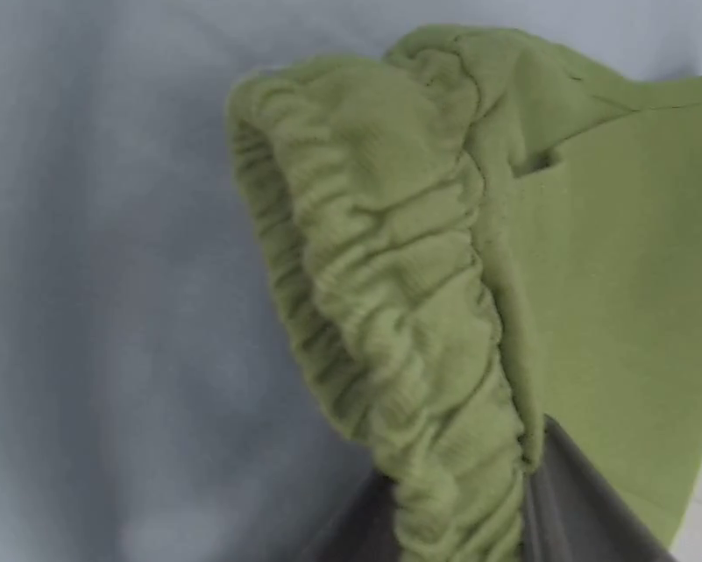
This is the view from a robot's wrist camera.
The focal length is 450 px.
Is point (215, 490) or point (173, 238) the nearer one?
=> Point (173, 238).
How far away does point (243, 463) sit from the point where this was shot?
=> Approximately 10.2 cm.
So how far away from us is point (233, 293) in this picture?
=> Approximately 8.6 cm.
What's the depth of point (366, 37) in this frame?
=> Approximately 8.2 cm.
